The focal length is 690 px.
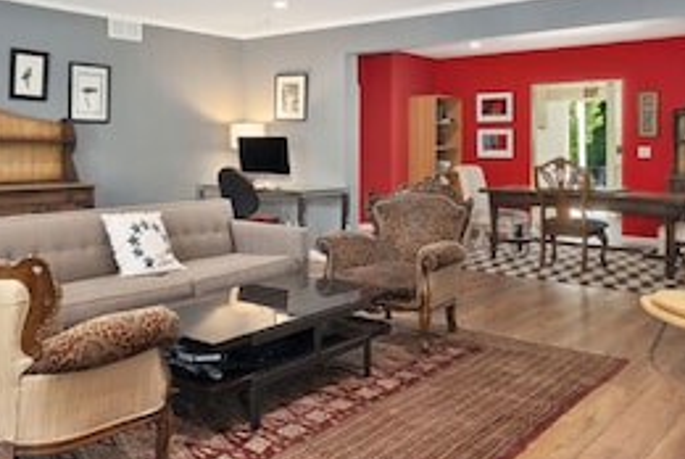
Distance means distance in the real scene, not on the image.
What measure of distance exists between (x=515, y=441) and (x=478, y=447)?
18 cm

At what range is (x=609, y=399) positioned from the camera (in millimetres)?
3913

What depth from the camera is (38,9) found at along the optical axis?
5.67m

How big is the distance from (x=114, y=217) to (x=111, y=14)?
3.05m

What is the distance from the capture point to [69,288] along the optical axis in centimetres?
371

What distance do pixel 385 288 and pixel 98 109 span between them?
355 centimetres

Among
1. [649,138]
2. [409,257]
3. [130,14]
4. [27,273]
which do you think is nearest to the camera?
[27,273]

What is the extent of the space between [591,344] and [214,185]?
4.30 metres

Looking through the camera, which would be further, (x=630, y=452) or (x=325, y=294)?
(x=325, y=294)

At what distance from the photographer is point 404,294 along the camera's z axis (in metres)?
4.58

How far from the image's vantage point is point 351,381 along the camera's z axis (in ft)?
12.8

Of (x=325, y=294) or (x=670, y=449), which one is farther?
(x=325, y=294)

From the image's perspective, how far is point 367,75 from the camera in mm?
8650

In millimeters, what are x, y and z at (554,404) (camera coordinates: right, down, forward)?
(951, 803, 3778)

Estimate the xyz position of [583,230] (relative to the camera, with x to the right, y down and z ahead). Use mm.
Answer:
(2145, -59, 7190)

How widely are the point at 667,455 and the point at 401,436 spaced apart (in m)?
1.05

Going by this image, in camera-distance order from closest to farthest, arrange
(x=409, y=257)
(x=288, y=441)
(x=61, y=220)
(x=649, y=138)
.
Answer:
1. (x=288, y=441)
2. (x=61, y=220)
3. (x=409, y=257)
4. (x=649, y=138)

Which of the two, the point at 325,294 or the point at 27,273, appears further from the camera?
the point at 325,294

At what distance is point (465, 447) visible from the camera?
3.22 m

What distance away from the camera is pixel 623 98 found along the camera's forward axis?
9.31m

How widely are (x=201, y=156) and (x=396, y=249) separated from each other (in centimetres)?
327

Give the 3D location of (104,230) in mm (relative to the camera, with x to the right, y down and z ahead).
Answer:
(-1529, 5, 4215)

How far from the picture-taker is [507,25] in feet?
20.4
